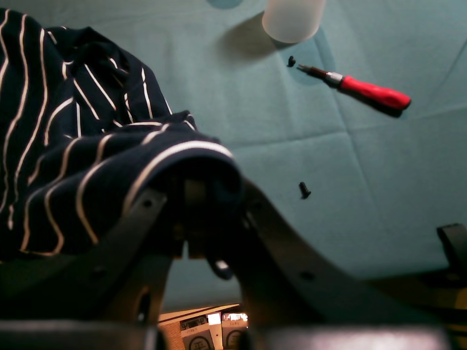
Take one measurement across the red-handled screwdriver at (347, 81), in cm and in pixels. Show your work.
Real size ≈ 14.2 cm
Edges: (301, 64), (409, 105)
Apparent size = √((409 − 301)² + (105 − 64)²) = 116 px
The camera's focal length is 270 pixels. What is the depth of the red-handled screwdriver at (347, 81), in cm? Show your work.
Distance from the camera = focal length × real size ÷ apparent size = 270 × 14.2 ÷ 116 = 33.1 cm
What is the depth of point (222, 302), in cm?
27.5
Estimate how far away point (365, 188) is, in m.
0.31
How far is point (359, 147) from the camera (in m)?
0.33
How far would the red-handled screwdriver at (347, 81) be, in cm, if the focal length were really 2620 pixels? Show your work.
Distance from the camera = focal length × real size ÷ apparent size = 2620 × 14.2 ÷ 116 = 320.7 cm
